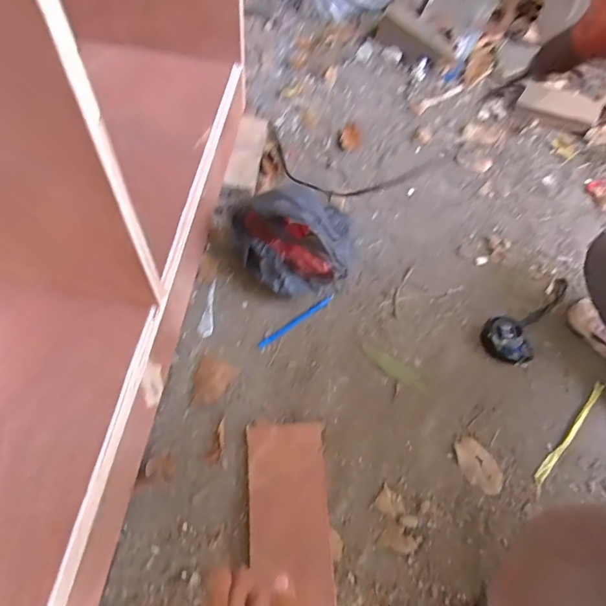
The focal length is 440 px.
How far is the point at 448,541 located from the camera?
1.759 feet

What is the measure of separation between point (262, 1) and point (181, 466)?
1099mm

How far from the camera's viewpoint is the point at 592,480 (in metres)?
0.572

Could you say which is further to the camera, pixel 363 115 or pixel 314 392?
pixel 363 115

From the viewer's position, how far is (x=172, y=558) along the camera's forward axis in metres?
0.518

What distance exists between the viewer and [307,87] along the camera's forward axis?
3.234ft

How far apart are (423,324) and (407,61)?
0.714 metres

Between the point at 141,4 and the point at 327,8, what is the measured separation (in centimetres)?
53.3

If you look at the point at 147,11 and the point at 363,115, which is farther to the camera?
the point at 363,115

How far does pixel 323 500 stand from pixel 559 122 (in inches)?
35.02

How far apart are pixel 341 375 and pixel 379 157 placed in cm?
49.0

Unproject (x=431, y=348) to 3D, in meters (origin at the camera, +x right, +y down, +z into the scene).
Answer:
(0.194, 0.069, 0.669)

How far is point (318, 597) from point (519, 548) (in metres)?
0.368

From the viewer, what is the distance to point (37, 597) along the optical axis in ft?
1.324

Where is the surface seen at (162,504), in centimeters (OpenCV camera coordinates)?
(-17.4, 24.9, 54.8)

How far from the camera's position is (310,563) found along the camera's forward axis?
511 millimetres

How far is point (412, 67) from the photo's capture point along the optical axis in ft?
3.371

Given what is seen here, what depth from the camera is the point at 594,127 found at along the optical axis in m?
0.900

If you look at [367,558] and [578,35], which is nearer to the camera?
[578,35]

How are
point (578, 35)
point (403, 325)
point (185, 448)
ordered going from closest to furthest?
point (578, 35) < point (185, 448) < point (403, 325)

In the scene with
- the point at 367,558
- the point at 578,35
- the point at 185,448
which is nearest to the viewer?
the point at 578,35

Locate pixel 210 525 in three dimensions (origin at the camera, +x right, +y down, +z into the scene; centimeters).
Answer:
(-11.1, 26.8, 53.5)

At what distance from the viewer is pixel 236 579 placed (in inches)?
17.18
